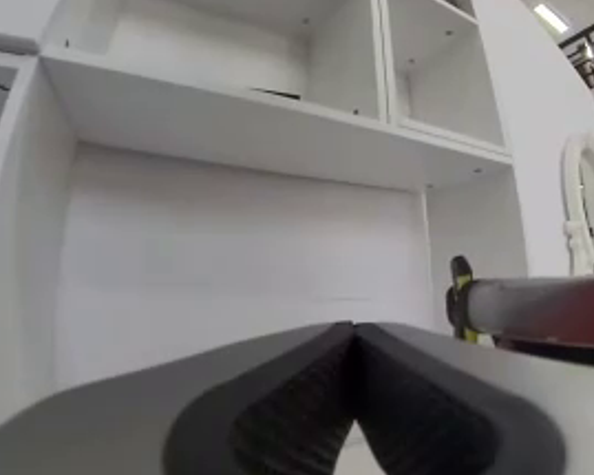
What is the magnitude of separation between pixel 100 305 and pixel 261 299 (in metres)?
0.243

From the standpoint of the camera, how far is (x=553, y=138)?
3.527 ft

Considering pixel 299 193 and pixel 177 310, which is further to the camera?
pixel 299 193

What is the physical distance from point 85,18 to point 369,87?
1.254 ft

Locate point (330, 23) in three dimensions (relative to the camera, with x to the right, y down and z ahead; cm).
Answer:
(5.8, -40.1, 53.9)

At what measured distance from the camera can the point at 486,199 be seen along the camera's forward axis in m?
0.550

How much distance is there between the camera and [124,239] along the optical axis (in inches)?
18.77

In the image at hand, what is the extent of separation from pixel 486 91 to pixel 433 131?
0.229 m

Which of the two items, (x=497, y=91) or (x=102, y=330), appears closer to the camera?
(x=102, y=330)

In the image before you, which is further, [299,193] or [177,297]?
[299,193]

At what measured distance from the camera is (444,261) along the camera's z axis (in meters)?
0.645

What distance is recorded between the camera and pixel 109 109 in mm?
347

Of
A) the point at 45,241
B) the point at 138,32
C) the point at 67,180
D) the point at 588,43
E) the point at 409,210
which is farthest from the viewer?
the point at 588,43

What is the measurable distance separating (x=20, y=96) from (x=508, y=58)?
4.679 ft

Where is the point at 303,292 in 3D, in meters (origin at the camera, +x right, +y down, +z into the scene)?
(0.011, 0.095, 0.580)

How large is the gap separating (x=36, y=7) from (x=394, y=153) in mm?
468

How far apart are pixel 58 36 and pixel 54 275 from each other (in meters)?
0.302

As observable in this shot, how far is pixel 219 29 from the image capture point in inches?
21.67

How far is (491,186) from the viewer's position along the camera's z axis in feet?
1.774

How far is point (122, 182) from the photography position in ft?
1.568

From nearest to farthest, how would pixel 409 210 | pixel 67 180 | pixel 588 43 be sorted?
pixel 67 180
pixel 409 210
pixel 588 43

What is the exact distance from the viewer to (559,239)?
98.9 cm

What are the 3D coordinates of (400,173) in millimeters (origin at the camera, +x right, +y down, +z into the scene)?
(182, -109, 558)
